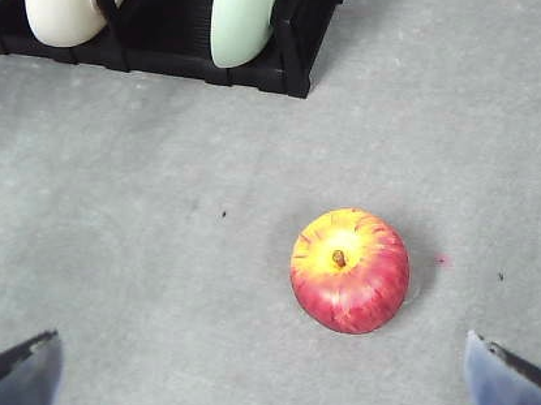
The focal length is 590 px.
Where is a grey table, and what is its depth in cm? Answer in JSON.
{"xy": [176, 274], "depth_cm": 41.9}
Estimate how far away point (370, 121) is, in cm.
44.9
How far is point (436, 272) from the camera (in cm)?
38.5
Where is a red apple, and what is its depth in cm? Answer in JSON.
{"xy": [352, 271], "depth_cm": 33.0}
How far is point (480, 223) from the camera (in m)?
0.39
